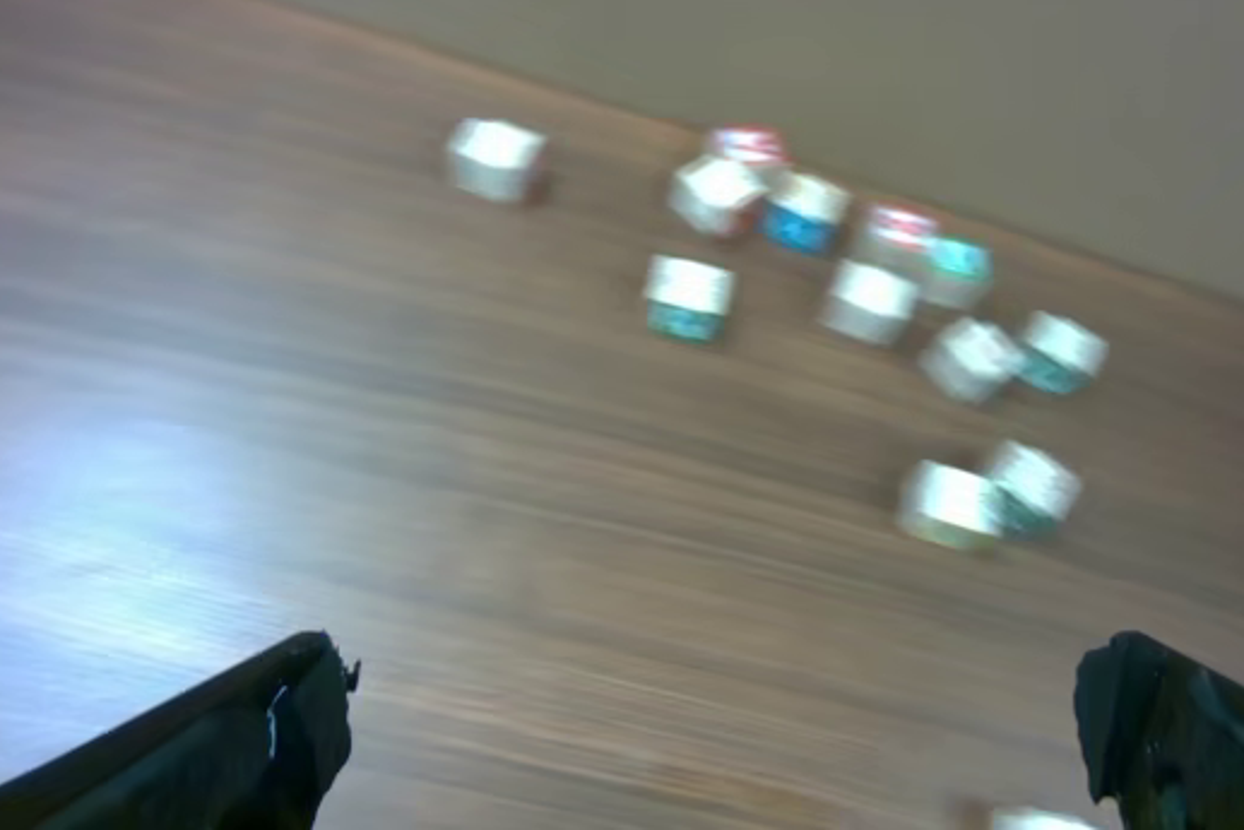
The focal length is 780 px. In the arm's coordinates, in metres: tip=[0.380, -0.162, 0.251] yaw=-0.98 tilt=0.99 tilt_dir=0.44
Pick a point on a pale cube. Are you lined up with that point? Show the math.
Pale cube: pixel (973, 359)
Spot straight below the gripper: (581, 792)
Gap right in the picture: about 0.193 m
Gap up in the picture: about 0.218 m
Picture right, in the arm's axes = (cos(yaw), sin(yaw)) = (cos(-0.98), sin(-0.98)) = (0.557, -0.830)
Picture up, in the arm's axes = (-sin(yaw), cos(yaw)) = (0.830, 0.557)
Move = gap right * picture right + gap up * picture up = 0.193 * (0.557, -0.830) + 0.218 * (0.830, 0.557) = (0.288, -0.039) m
New position = tip + move = (0.380, -0.162) + (0.288, -0.039) = (0.668, -0.201) m
Length of the move = sqrt(0.288^2 + (-0.039)^2) = 0.291 m
Lined up (within 0.02 m)? 0.291 >= 0.02, so no
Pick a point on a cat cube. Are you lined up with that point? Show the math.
Cat cube: pixel (1064, 347)
Spot straight below the gripper: (581, 792)
Gap right in the picture: about 0.254 m
Gap up in the picture: about 0.234 m
Picture right, in the arm's axes = (cos(yaw), sin(yaw)) = (cos(-0.98), sin(-0.98)) = (0.557, -0.830)
Picture up, in the arm's axes = (-sin(yaw), cos(yaw)) = (0.830, 0.557)
Move = gap right * picture right + gap up * picture up = 0.254 * (0.557, -0.830) + 0.234 * (0.830, 0.557) = (0.336, -0.080) m
New position = tip + move = (0.380, -0.162) + (0.336, -0.080) = (0.716, -0.242) m
Length of the move = sqrt(0.336^2 + (-0.080)^2) = 0.345 m
Lined up (within 0.02 m)? 0.345 >= 0.02, so no
